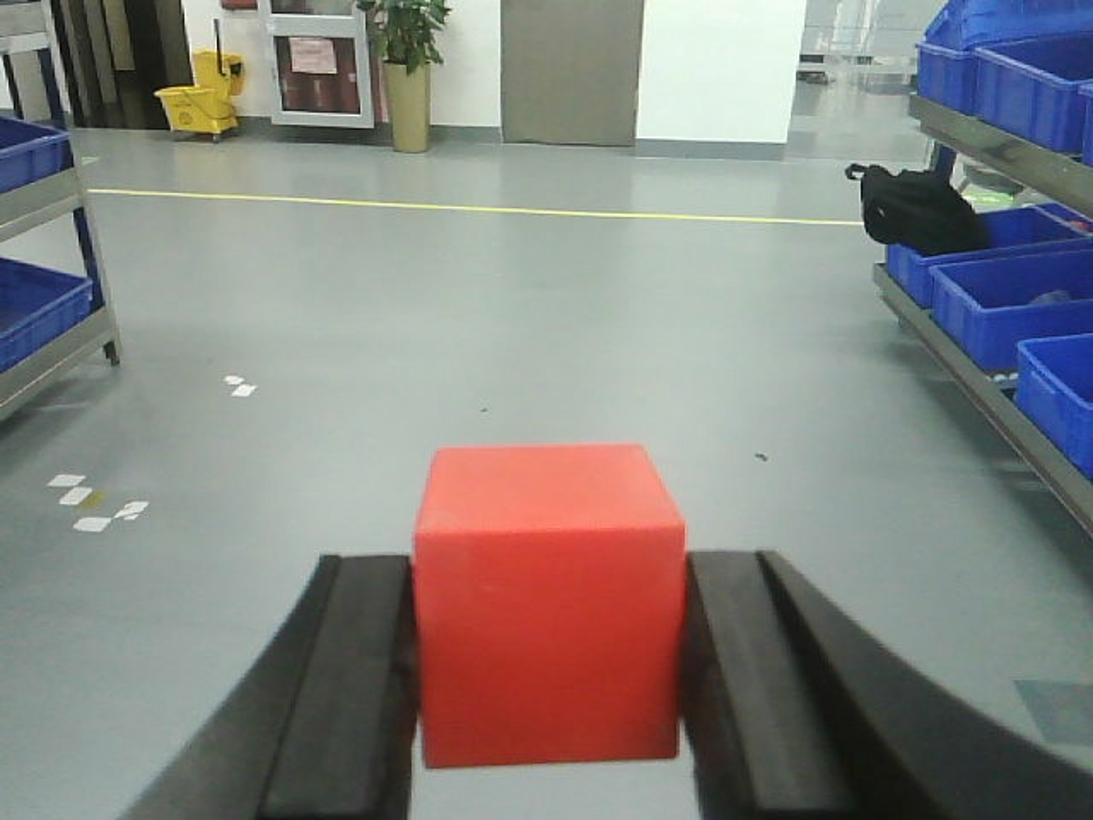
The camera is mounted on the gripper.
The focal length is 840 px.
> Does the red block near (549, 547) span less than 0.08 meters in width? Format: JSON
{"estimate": true}
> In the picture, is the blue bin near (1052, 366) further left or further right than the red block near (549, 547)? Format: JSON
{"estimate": "right"}
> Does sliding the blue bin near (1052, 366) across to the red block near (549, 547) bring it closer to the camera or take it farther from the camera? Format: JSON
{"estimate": "closer"}
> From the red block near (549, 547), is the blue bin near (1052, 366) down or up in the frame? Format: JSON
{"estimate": "up"}
